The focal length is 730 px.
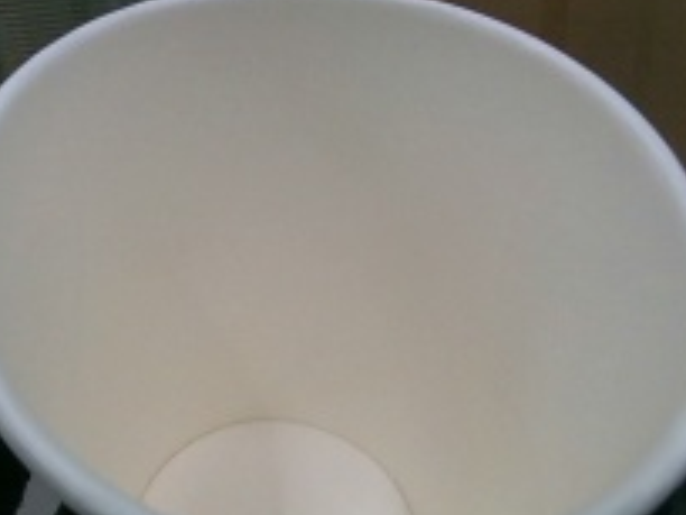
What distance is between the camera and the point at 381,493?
0.398 feet

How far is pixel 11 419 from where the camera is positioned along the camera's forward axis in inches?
1.98

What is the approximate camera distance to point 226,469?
0.121 m

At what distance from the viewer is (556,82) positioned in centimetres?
9.0

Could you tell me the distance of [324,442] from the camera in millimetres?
123

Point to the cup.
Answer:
(334, 318)

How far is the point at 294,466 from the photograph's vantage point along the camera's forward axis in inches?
4.79
